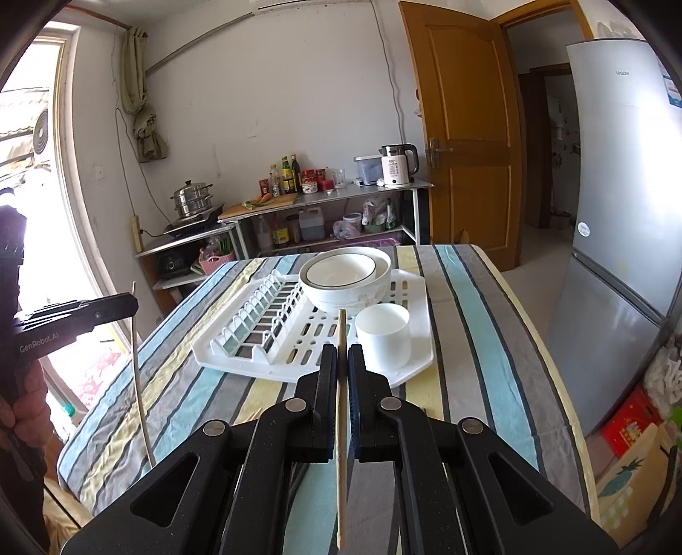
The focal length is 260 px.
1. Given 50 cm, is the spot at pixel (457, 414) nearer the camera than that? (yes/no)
Yes
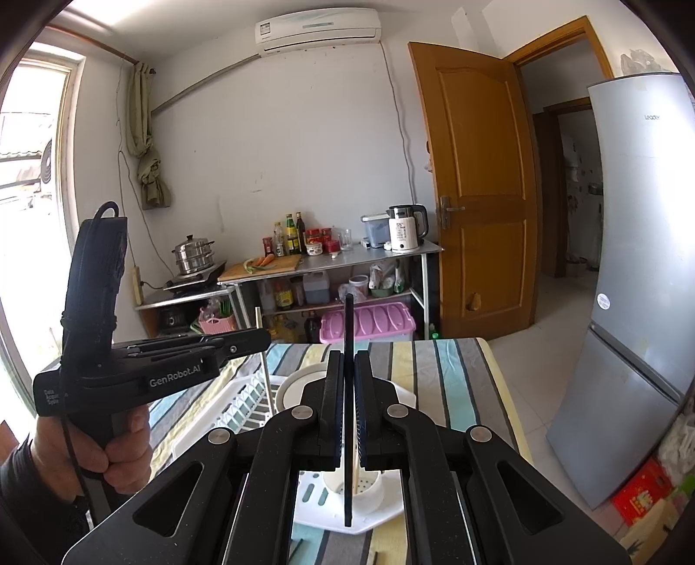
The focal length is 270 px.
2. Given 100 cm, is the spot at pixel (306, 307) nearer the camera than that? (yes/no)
No
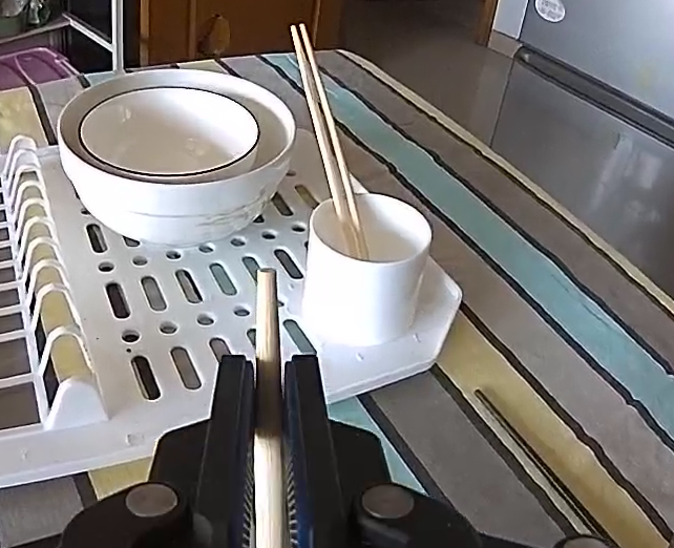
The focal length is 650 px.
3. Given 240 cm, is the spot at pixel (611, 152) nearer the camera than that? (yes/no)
Yes
